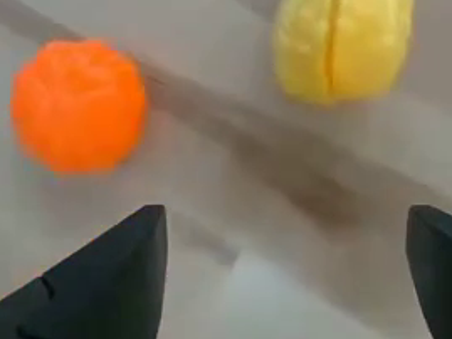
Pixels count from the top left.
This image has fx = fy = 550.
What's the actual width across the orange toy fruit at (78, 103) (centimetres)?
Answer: 4.9 cm.
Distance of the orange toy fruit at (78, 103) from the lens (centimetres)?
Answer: 19.1 cm.
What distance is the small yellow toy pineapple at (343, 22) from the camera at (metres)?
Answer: 0.175 m.
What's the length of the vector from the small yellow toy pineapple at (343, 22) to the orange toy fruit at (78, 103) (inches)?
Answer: 3.7 in.
